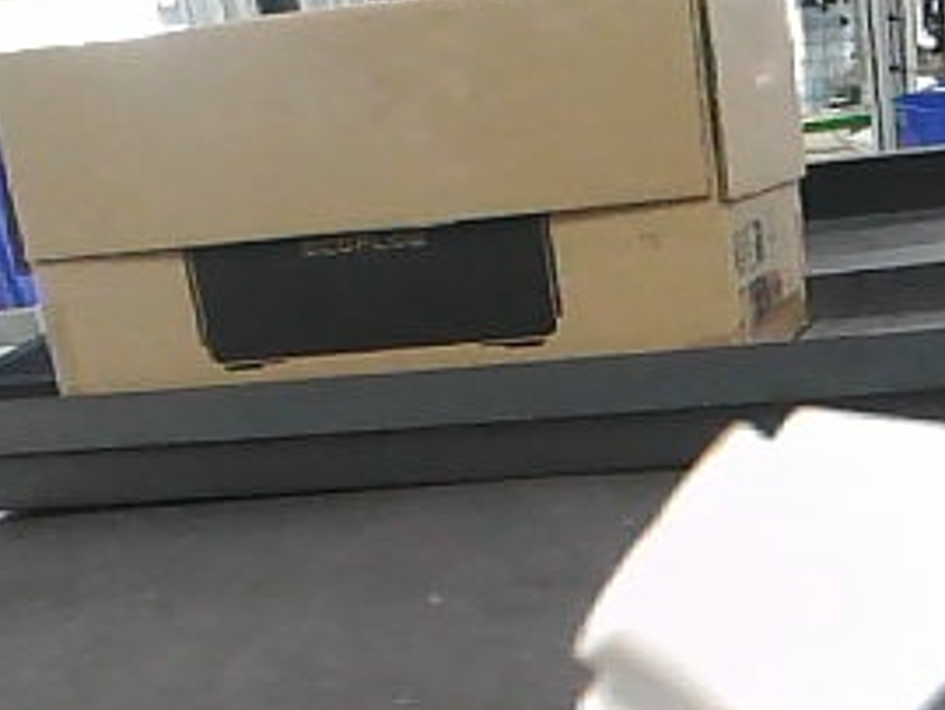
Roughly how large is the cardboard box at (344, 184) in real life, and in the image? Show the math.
Actual size: about 49.0 cm
Edges: (20, 214), (801, 143)
Apparent size = sqrt((801 - 20)^2 + (214 - 143)^2) = 784 px
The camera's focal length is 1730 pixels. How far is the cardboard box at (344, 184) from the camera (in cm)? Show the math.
Distance = focal length * actual size / apparent size = 1730 * 49.0 / 784 = 108.1 cm
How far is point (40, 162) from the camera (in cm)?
107.4
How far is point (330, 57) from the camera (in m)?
1.009
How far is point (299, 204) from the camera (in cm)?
104.6
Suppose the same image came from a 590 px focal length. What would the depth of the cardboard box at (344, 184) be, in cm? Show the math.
Distance = focal length * actual size / apparent size = 590 * 49.0 / 784 = 36.9 cm
